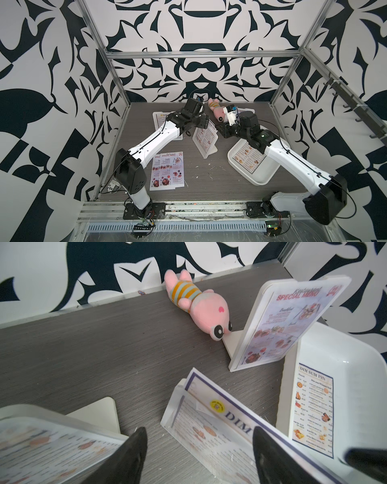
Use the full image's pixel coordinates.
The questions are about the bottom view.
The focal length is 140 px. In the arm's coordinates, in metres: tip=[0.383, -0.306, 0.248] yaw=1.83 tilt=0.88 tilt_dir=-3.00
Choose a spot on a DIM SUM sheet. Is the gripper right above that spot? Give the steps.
DIM SUM sheet: at (218, 407)
Spot straight below the gripper: (187, 427)
Error right in the picture ~ 0.020 m
Error up in the picture ~ 0.018 m
Picture right, in the arm's axes = (cos(yaw), sin(yaw)) = (cos(1.83), sin(1.83)) = (-0.256, 0.967)
Picture up, in the arm's axes = (-sin(yaw), cos(yaw)) = (-0.967, -0.256)
Move = error right * picture right + error up * picture up = 0.020 * (-0.256, 0.967) + 0.018 * (-0.967, -0.256) = (-0.023, 0.015) m
Target = tip + move = (0.383, -0.306) + (-0.023, 0.015) = (0.360, -0.291) m
Distance to move = sqrt((-0.023)**2 + 0.015**2) = 0.027 m
Lined up (within 0.02 m)? 0.027 >= 0.02, so no
